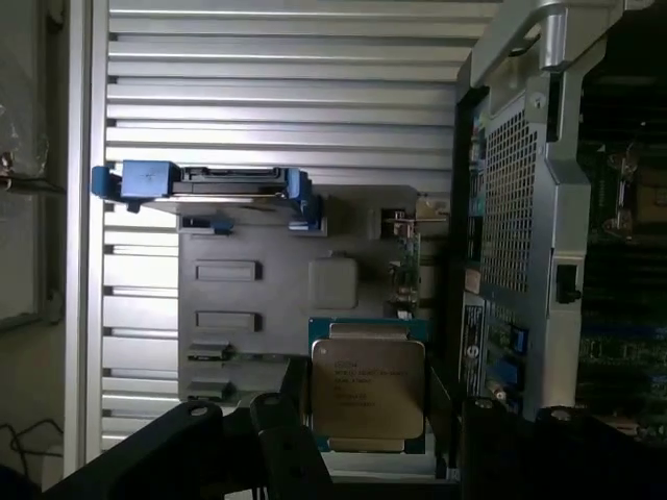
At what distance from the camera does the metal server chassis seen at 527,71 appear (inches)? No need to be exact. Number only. 10
